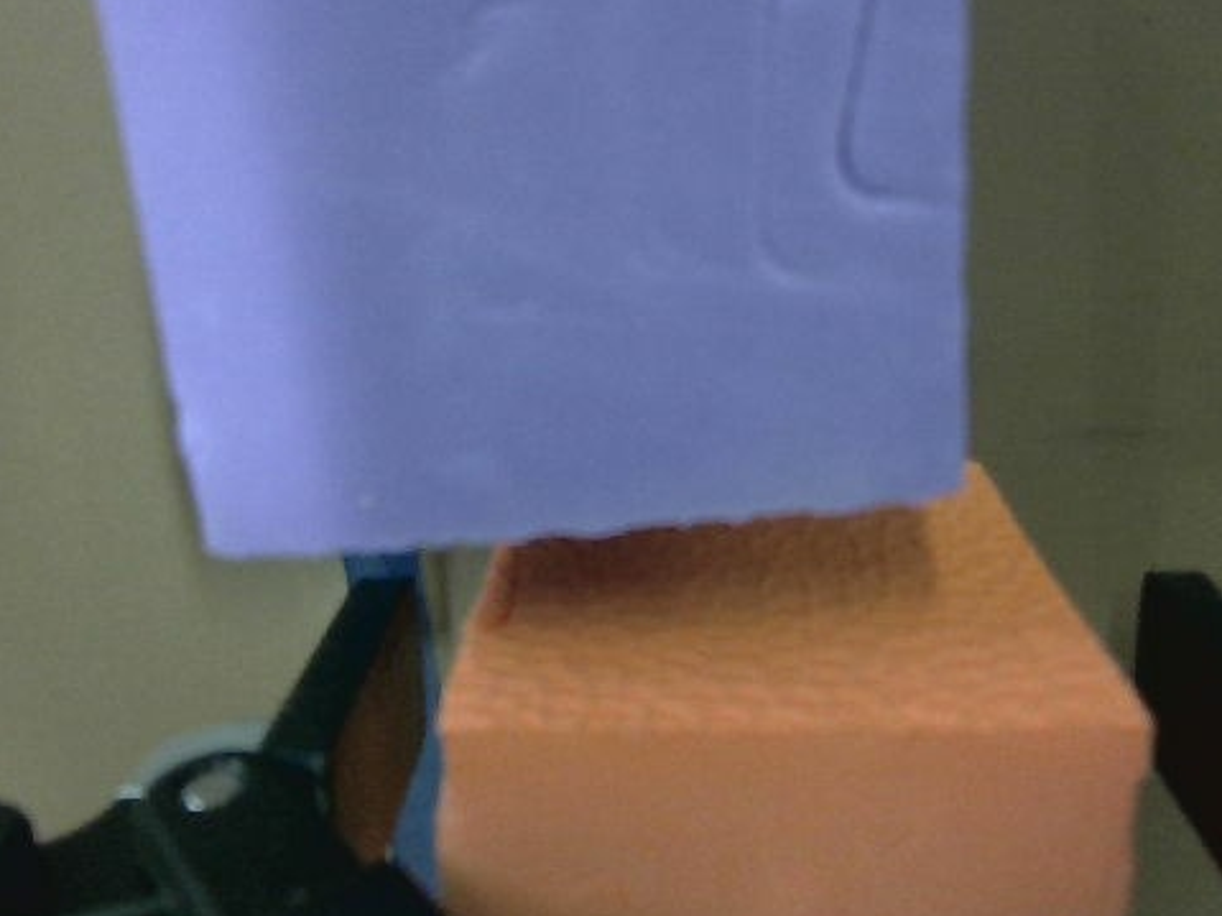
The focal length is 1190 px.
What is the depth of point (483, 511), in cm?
8.8
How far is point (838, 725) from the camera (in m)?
0.10
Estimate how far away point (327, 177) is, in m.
0.08
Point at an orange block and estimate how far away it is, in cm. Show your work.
Position in the image: (787, 723)
Edge pixels: (445, 696), (1136, 696)
Size in the image = 1136 − 445 = 691 px
Actual size ≈ 5.7 cm
Depth = focal length × actual size / size in the image = 1190 × 5.7 / 691 = 9.8 cm
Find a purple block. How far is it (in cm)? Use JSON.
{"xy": [544, 113], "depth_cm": 8.2}
